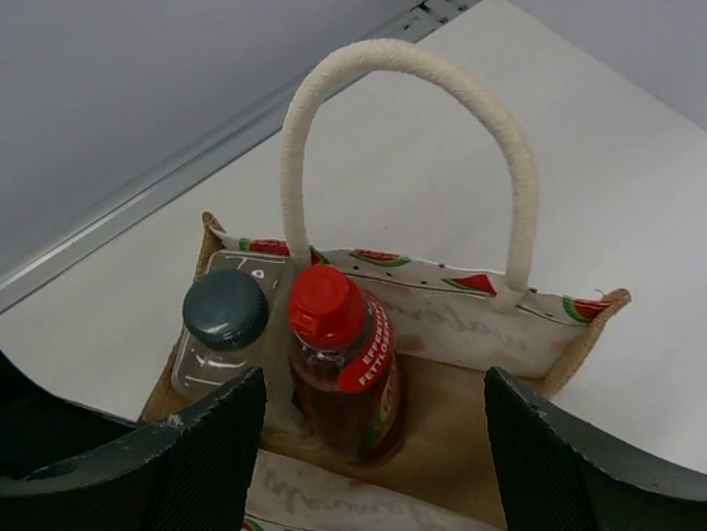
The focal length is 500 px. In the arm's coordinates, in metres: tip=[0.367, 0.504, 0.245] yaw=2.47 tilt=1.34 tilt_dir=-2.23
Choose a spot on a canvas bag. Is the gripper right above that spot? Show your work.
Canvas bag: pixel (538, 349)
Going straight down, the gripper lands at: (394, 479)
Gap right in the picture ≈ 0.086 m
Gap up in the picture ≈ 0.058 m
Picture right, in the arm's axes = (cos(yaw), sin(yaw)) = (cos(2.47), sin(2.47)) = (-0.783, 0.622)
Picture up, in the arm's axes = (-sin(yaw), cos(yaw)) = (-0.622, -0.783)
Move = gap right × picture right + gap up × picture up = 0.086 × (-0.783, 0.622) + 0.058 × (-0.622, -0.783) = (-0.103, 0.008) m
Goal = tip + move = (0.367, 0.504) + (-0.103, 0.008) = (0.264, 0.512) m
Length of the move = √((-0.103)² + 0.008²) = 0.103 m
Lined up (within 0.02 m)? 0.103 ≥ 0.02, so no
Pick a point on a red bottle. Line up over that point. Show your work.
Red bottle: pixel (335, 324)
Going straight down, the gripper lands at: (394, 479)
Gap right in the picture ≈ -0.017 m
Gap up in the picture ≈ 0.033 m
Picture right, in the arm's axes = (cos(yaw), sin(yaw)) = (cos(2.47), sin(2.47)) = (-0.783, 0.622)
Picture up, in the arm's axes = (-sin(yaw), cos(yaw)) = (-0.622, -0.783)
Move = gap right × picture right + gap up × picture up = -0.017 × (-0.783, 0.622) + 0.033 × (-0.622, -0.783) = (-0.007, -0.036) m
Goal = tip + move = (0.367, 0.504) + (-0.007, -0.036) = (0.360, 0.468) m
Length of the move = √((-0.007)² + (-0.036)²) = 0.037 m
Lined up before the move (within 0.02 m)? 0.037 ≥ 0.02, so no
